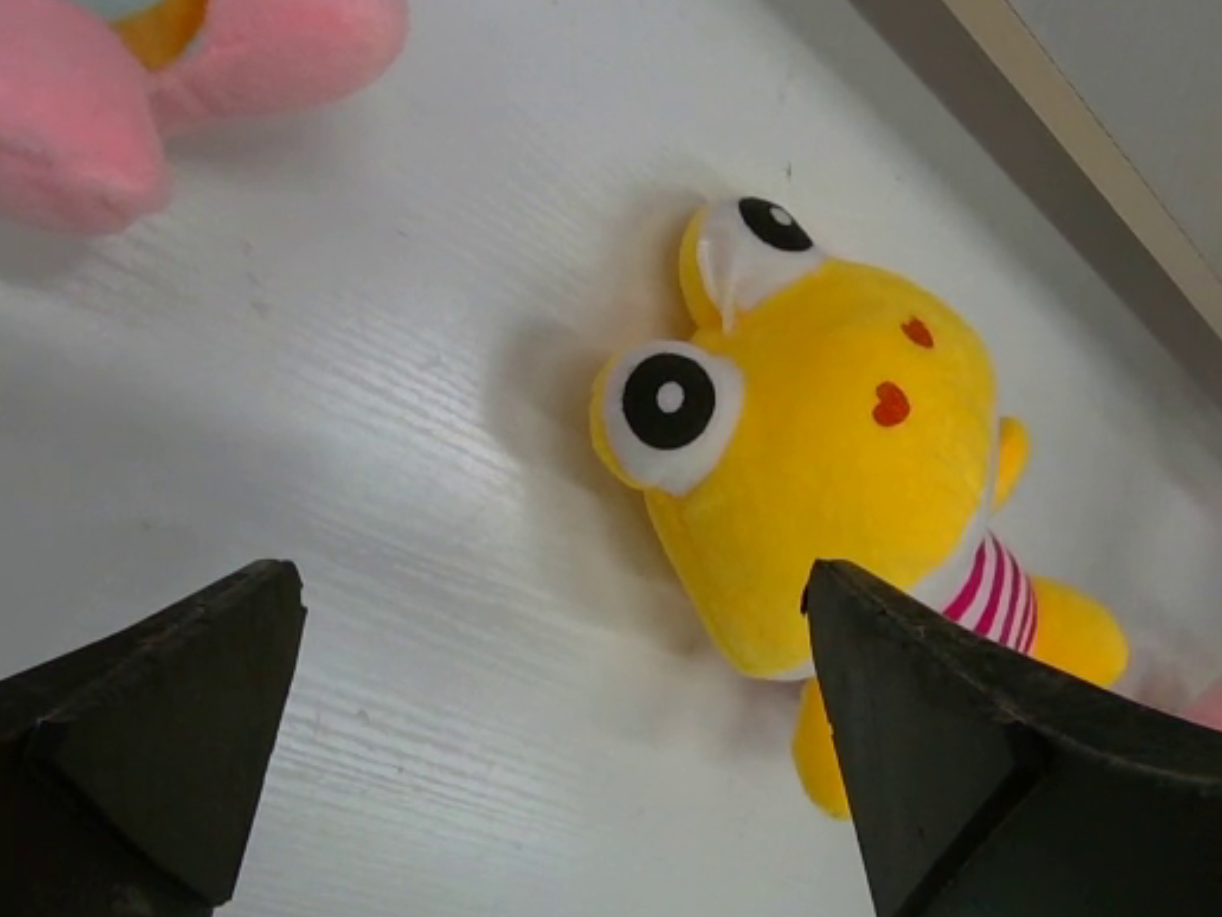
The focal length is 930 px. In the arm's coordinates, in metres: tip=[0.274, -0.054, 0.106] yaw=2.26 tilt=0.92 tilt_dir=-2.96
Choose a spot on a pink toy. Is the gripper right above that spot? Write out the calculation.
Pink toy: at (22, 41)
Going straight down, the gripper lands at: (353, 502)
Error right in the picture ~ -0.068 m
Error up in the picture ~ 0.077 m
Picture right, in the arm's axes = (cos(yaw), sin(yaw)) = (cos(2.26), sin(2.26)) = (-0.636, 0.772)
Picture up, in the arm's axes = (-sin(yaw), cos(yaw)) = (-0.772, -0.636)
Move = error right * picture right + error up * picture up = -0.068 * (-0.636, 0.772) + 0.077 * (-0.772, -0.636) = (-0.016, -0.101) m
Target = tip + move = (0.274, -0.054) + (-0.016, -0.101) = (0.258, -0.155) m
Distance to move = sqrt((-0.016)**2 + (-0.101)**2) = 0.102 m
Lined up (within 0.02 m)? 0.102 >= 0.02, so no
